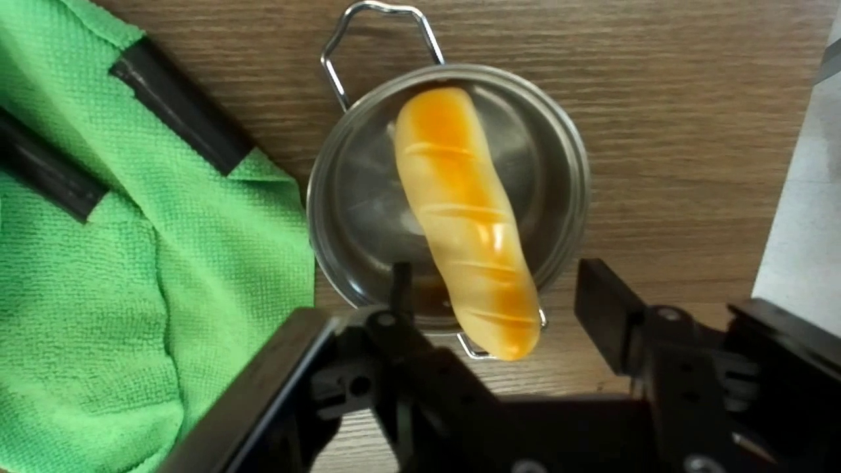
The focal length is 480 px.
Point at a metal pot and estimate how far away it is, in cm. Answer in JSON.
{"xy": [361, 198], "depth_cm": 19.1}
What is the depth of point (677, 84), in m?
0.19
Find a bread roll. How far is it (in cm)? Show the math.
Position in the image: (463, 210)
Edge pixels: (419, 95), (516, 360)
Apparent span = sqrt((516 - 419)**2 + (360 - 95)**2) = 282 px
Physical span ~ 9.7 cm
Distance = focal length * physical span / apparent span = 480 * 9.7 / 282 = 16.5 cm
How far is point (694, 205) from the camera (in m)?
0.21
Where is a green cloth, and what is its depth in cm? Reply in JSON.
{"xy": [223, 262], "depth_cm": 18.9}
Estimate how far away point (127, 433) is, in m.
0.22
